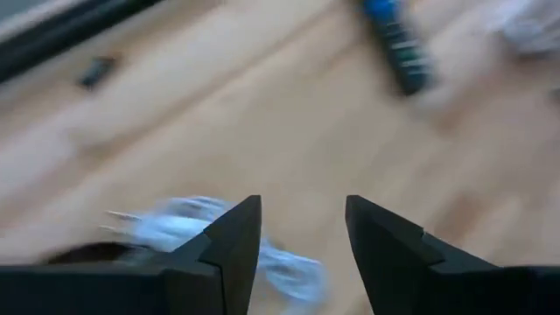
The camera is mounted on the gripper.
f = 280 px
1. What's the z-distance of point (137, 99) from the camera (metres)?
~0.241m
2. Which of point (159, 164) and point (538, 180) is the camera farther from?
point (538, 180)
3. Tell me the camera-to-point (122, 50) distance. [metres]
~0.246m
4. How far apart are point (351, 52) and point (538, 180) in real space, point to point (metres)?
~0.271m
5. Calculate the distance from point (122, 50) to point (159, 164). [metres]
~0.107m
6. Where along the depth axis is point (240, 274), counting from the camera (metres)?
~0.073m
